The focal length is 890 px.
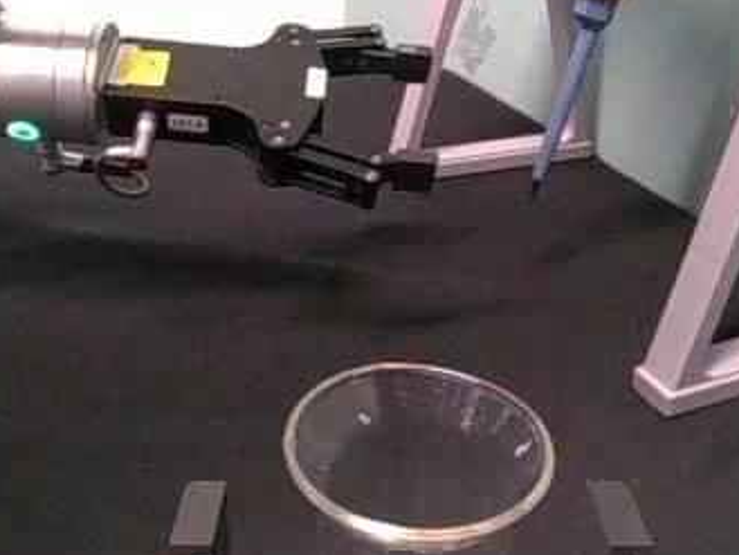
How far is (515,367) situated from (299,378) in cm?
10.3

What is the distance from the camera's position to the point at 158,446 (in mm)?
370

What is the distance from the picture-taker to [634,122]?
0.631 metres

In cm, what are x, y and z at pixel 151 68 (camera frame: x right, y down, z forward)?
(-9.7, -9.3, 38.9)

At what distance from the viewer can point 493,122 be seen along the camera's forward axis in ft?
2.456

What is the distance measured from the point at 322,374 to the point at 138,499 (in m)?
0.107

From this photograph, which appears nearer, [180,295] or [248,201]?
[180,295]

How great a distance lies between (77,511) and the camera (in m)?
0.337

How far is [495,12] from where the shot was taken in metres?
0.791

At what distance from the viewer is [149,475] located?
355 mm

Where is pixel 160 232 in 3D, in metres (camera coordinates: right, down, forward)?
(-0.129, -0.028, 0.546)

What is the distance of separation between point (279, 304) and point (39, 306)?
4.97 inches

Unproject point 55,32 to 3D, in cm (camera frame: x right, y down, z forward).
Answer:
(-13.7, -10.7, 37.8)

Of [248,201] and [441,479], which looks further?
[248,201]

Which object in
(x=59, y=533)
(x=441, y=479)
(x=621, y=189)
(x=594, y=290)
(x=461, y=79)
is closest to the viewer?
(x=441, y=479)

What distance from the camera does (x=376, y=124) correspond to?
0.744 metres

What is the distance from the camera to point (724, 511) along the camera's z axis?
1.131ft

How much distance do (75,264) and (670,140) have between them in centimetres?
39.4

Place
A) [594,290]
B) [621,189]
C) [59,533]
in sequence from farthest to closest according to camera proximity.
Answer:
[621,189] → [594,290] → [59,533]

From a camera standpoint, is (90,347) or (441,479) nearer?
(441,479)

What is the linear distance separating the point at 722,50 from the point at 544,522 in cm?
34.4

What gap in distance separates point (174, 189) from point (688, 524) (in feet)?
1.304

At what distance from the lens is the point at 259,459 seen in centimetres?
36.4
